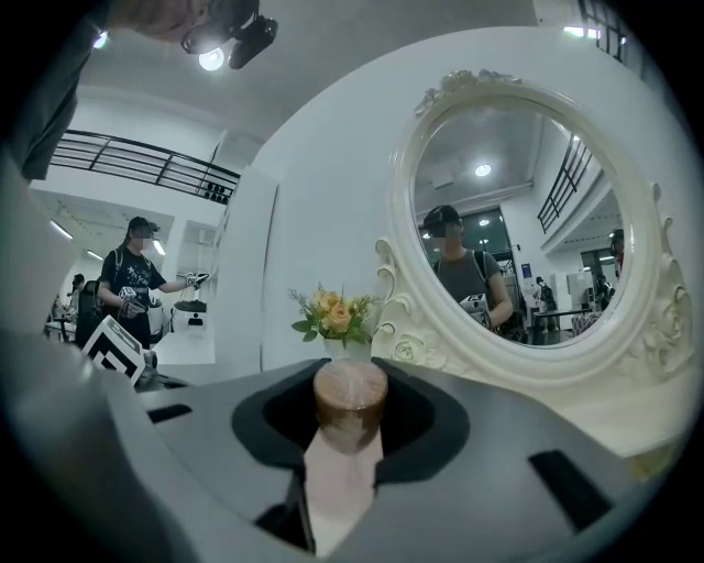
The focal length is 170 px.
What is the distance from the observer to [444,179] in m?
0.30

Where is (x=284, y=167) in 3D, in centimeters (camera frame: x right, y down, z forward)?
(-48.3, -80.7, 101.7)

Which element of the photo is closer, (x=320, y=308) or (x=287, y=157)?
(x=320, y=308)

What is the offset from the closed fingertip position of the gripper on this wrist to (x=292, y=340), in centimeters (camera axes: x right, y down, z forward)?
(-22.6, 18.4, 50.2)

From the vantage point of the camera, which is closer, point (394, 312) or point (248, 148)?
point (394, 312)

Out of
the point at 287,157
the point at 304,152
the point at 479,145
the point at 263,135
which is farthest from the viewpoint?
the point at 263,135

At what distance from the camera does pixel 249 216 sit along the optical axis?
837 millimetres

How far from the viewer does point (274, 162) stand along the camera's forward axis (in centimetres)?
125.5

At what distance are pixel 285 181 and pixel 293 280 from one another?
708mm

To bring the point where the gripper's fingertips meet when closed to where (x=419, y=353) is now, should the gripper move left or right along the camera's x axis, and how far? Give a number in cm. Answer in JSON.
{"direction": "right", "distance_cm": 12.1}

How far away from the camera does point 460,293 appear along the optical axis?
24.5 centimetres

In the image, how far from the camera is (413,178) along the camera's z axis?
336 millimetres

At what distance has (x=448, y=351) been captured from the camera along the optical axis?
0.775 feet

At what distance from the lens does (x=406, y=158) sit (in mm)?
330

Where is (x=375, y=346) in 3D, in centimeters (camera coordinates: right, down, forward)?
(4.8, 13.5, 31.8)

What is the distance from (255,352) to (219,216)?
8.846 feet

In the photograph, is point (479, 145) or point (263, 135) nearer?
point (479, 145)

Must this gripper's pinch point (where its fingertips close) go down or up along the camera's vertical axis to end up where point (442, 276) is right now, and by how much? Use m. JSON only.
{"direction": "up", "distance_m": 0.058}

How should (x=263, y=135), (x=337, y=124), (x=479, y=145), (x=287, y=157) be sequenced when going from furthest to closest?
(x=263, y=135) → (x=287, y=157) → (x=337, y=124) → (x=479, y=145)

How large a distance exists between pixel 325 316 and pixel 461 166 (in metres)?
0.44

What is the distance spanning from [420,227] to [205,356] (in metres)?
1.10

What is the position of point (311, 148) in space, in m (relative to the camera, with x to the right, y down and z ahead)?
(-0.225, -0.741, 0.787)

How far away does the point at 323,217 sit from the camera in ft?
1.91

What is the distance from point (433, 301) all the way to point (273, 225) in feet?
3.12

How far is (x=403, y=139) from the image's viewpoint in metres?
0.33

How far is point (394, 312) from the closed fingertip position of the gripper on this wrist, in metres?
0.22

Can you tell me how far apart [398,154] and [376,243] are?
23.5 centimetres
